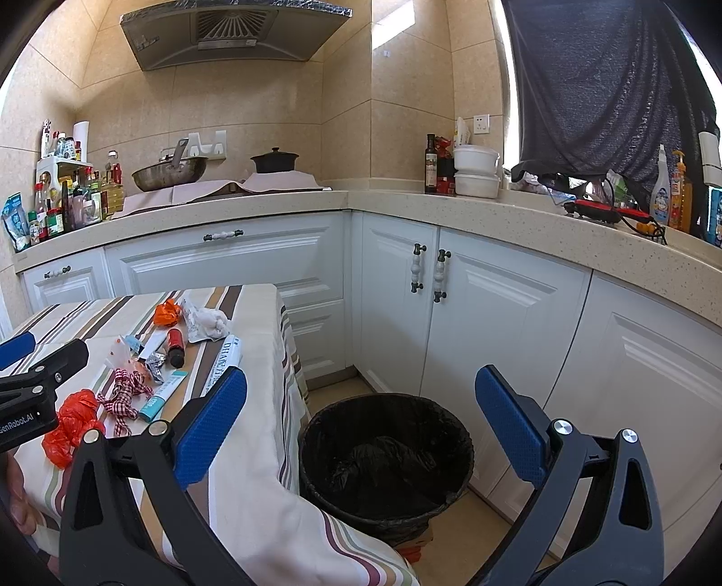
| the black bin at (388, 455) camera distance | 474 mm. |
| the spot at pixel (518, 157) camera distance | 926 mm. |
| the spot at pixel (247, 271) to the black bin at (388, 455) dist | 633 mm. |
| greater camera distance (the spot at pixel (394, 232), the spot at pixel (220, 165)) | The spot at pixel (220, 165). |
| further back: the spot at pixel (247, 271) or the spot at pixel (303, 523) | The spot at pixel (247, 271). |
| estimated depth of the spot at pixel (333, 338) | 1035 mm. |
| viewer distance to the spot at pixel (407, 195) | 602 mm. |
